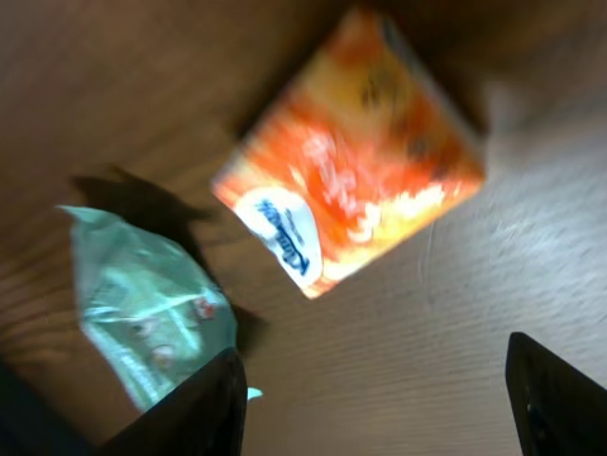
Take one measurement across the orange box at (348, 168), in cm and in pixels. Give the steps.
True size ≈ 5.3 cm
Opposite edges: (287, 87), (402, 240)
Size in pixels = sqrt((402 - 287)^2 + (240 - 87)^2) = 191 px
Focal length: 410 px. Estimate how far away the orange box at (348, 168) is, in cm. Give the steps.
Depth = focal length * true size / size in pixels = 410 * 5.3 / 191 = 11.4 cm
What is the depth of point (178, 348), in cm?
17.1
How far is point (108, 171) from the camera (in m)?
0.177
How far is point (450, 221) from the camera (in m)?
0.141
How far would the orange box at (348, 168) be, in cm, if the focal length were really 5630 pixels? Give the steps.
Depth = focal length * true size / size in pixels = 5630 * 5.3 / 191 = 156.2 cm
